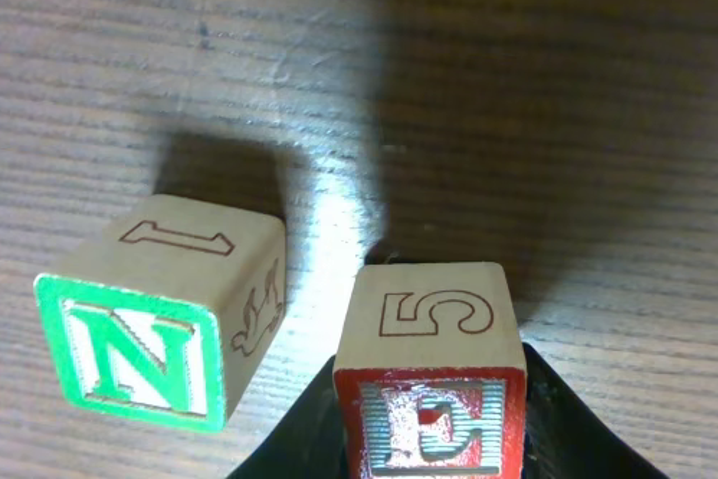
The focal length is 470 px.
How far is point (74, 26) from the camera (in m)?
0.08
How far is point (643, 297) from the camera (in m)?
0.10
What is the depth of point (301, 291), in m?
0.10
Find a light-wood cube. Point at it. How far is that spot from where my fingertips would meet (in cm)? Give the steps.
Where the fingertips would meet: pixel (418, 389), depth ≈ 9.5 cm
Light-wood cube: pixel (160, 299), depth ≈ 7.2 cm
Forward = object depth - fingertip depth = 7.2 - 9.5 = -2.3 cm
Right of the fingertips ≈ -4.0 cm
Down from the fingertips ≈ -2.2 cm
Distance = sqrt(forward^2 + right^2 + down^2) = sqrt((-2.3)^2 + (-4.0)^2 + (-2.2)^2) = 5.1 cm
